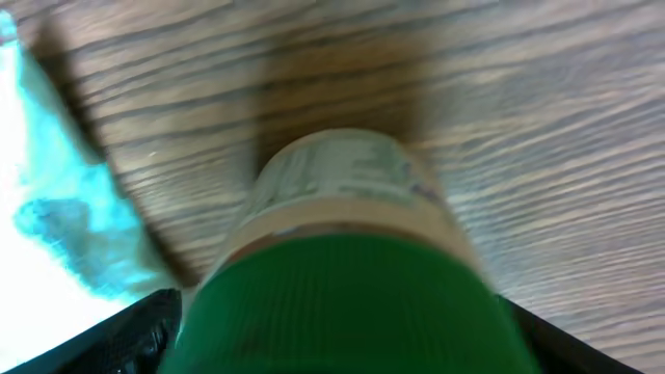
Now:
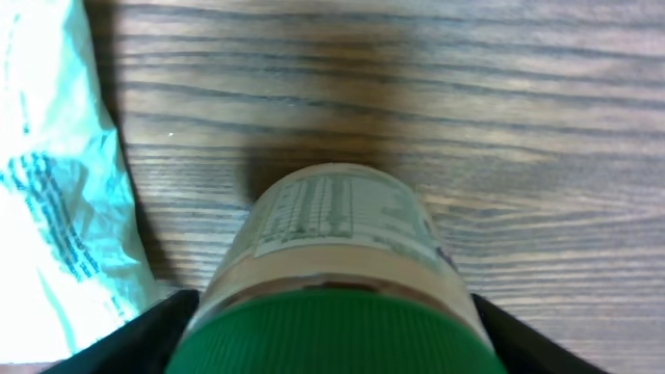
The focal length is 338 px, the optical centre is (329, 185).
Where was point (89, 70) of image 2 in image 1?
[60, 116]
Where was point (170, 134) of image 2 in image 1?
[151, 154]
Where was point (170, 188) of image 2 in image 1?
[169, 203]
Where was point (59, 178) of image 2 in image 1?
[64, 218]
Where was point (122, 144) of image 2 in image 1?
[115, 175]
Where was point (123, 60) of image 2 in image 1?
[89, 100]
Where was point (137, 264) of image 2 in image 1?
[159, 277]
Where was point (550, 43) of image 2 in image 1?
out of view
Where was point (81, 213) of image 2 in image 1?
[95, 244]
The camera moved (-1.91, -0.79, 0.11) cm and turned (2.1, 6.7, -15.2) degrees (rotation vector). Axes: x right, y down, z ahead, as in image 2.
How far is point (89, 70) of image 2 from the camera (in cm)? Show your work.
Same point in image 1: (60, 116)
Lens distortion: small
Corrected for the turn = (60, 116) rotated by (-2.1, -6.7, 15.2) degrees = (23, 42)
Parallax in x = 23 - 89 = -66 px
Pixels from centre = 23 - 329 = -306 px
Depth = (focal length × move right - pixels from centre × move ahead) / parallax = (338 × (-1.91) - (-306) × 0.11) / (-66) = (-645.58 - (-33.66)) / (-66) = -611.92 / (-66) = 9.3 cm
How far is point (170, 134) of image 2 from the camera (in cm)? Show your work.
Same point in image 1: (151, 154)
Lens distortion: small
Corrected for the turn = (151, 154) rotated by (-2.1, -6.7, 15.2) degrees = (113, 111)
Parallax in x = 113 - 170 = -57 px
Pixels from centre = 113 - 329 = -216 px
Depth = (focal length × move right - pixels from centre × move ahead) / parallax = (338 × (-1.91) - (-216) × 0.11) / (-57) = (-645.58 - (-23.76)) / (-57) = -621.82 / (-57) = 10.9 cm
